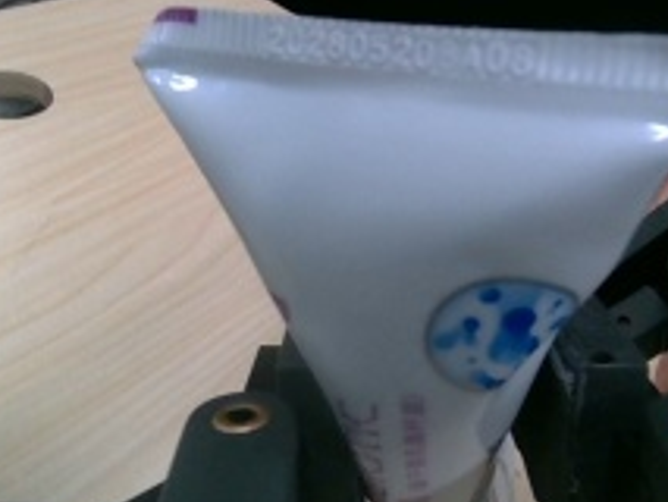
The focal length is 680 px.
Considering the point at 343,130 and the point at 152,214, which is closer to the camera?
the point at 343,130

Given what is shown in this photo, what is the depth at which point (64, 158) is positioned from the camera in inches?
14.98

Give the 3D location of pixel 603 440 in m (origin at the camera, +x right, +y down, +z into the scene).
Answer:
(0.031, 0.022, 0.076)

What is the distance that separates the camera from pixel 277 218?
0.201 feet

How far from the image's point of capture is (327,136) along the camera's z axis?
0.058m

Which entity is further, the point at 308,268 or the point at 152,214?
the point at 152,214

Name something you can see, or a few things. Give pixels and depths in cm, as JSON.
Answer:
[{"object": "tube", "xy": [412, 280], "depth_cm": 6.1}]

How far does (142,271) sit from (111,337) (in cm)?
4.3

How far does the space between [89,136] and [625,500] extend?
379 mm

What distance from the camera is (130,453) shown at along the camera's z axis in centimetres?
26.6

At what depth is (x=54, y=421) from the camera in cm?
26.9

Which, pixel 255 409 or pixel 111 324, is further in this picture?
pixel 111 324

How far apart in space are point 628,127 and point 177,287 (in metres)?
0.298

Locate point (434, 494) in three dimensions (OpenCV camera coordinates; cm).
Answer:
(1.2, 3.0, 8.2)

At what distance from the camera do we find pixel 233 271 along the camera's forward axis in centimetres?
35.0

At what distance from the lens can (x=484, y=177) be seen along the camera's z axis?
0.183 ft

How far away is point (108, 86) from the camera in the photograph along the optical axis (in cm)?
44.0
